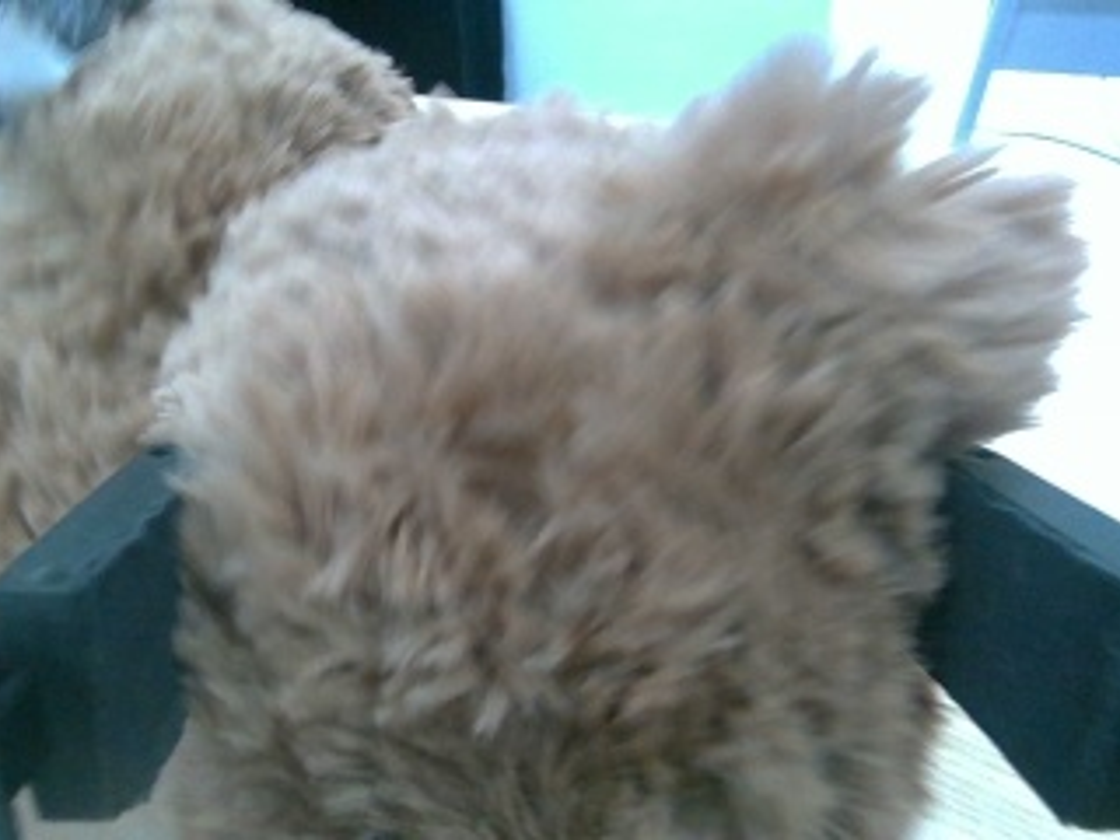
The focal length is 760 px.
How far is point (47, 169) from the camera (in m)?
0.119
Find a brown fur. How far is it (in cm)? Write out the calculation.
Position in the image: (589, 365)
Edges: (176, 444), (971, 444)
Size in the image = 971 - 176 = 795 px
Real size: about 8.4 cm
Distance from the camera = focal length * real size / size in the image = 760 * 8.4 / 795 = 8.0 cm
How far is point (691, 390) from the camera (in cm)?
7.6
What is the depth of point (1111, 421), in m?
0.220
